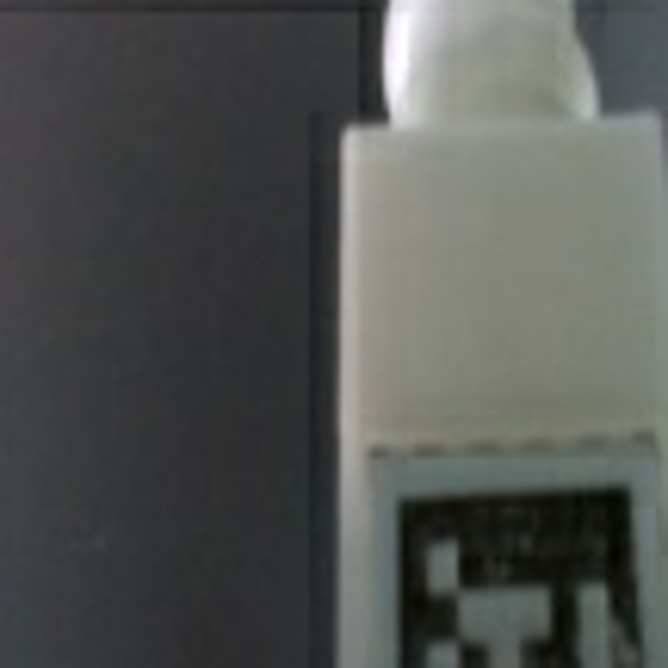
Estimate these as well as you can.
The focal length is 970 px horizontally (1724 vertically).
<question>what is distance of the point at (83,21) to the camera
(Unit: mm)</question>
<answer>I'd estimate 232 mm.</answer>
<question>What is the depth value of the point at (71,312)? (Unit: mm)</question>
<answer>271 mm.</answer>
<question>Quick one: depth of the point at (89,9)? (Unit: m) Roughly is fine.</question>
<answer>0.23 m or so.</answer>
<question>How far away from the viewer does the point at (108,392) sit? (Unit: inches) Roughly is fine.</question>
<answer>It's 11 in away.</answer>
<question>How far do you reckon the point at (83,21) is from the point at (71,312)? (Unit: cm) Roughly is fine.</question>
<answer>Straight line: 5 cm.</answer>
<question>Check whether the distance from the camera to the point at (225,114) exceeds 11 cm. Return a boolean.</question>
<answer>true</answer>
